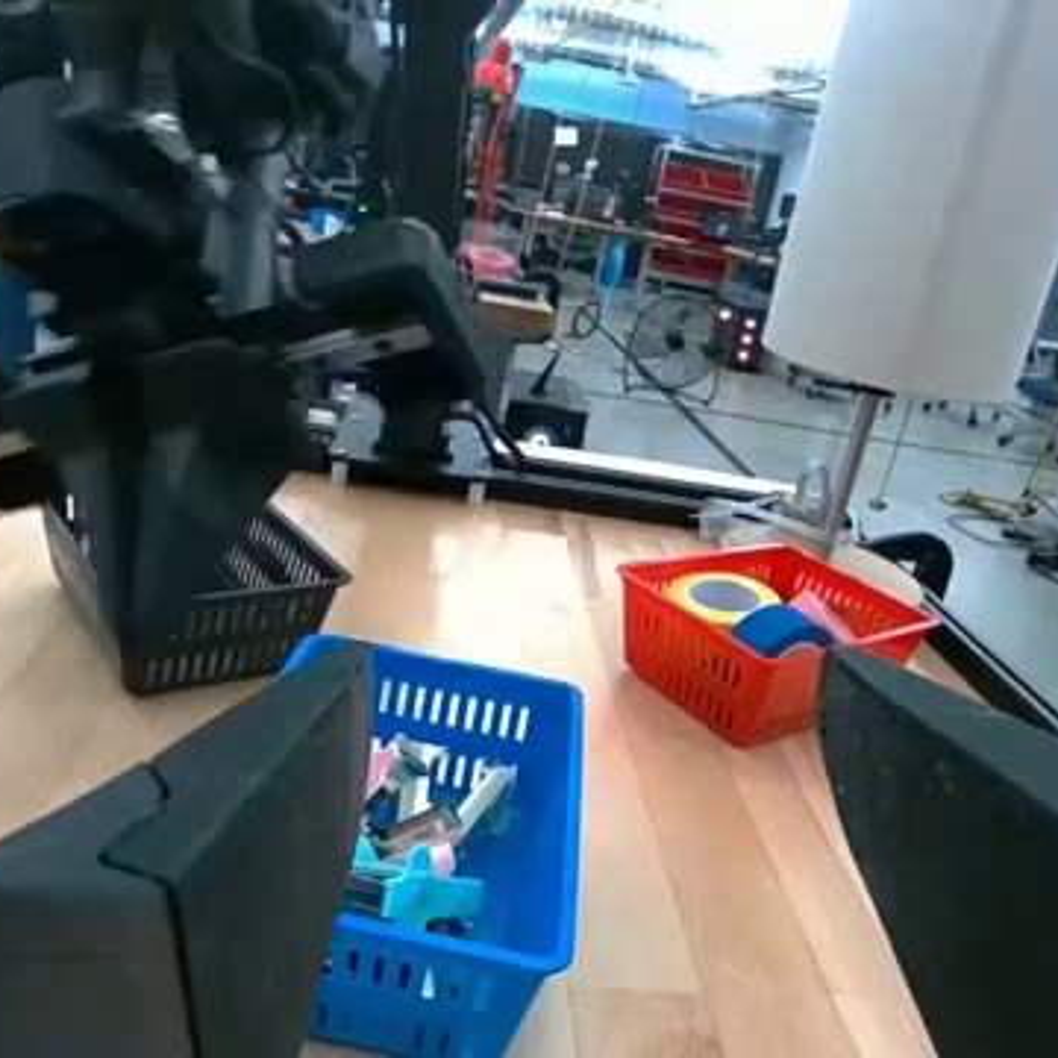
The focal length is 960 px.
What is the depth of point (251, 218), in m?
0.27
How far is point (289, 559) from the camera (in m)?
0.49
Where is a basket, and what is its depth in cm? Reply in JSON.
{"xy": [745, 692], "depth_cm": 45.5}
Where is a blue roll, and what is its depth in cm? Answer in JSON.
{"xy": [777, 630], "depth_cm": 46.2}
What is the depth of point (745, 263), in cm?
445.0
